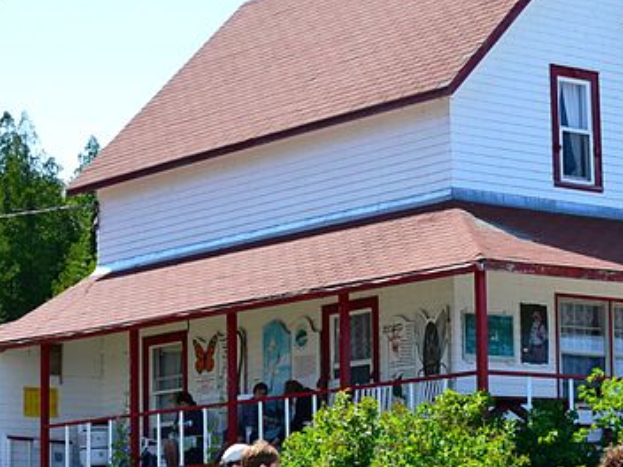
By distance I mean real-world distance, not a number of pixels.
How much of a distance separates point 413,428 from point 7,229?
44875mm

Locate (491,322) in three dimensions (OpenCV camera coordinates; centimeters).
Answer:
(245, 122, 2642)

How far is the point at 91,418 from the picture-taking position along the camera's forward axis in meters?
31.0

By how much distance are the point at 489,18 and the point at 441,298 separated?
4.20m

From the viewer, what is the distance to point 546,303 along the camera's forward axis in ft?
89.1

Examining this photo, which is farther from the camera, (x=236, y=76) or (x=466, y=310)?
(x=236, y=76)

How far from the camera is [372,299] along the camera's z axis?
90.5 feet

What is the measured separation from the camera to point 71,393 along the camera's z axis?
32456mm

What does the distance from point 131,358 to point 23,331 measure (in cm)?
257

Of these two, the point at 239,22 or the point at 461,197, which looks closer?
the point at 461,197

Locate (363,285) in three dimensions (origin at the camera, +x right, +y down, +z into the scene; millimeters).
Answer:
(650, 651, 24227)

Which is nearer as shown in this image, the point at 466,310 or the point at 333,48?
the point at 466,310

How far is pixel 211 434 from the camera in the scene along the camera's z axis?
27658mm

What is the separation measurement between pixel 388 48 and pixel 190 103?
5.09m

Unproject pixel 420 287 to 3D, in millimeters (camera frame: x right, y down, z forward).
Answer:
(1510, 750, 26955)

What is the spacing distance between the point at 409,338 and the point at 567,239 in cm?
293

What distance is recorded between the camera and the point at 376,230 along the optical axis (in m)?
26.8

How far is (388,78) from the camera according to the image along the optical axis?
1112 inches

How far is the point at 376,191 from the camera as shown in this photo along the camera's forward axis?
2807cm

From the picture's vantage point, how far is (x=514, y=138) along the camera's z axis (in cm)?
2750

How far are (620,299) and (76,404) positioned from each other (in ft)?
31.7
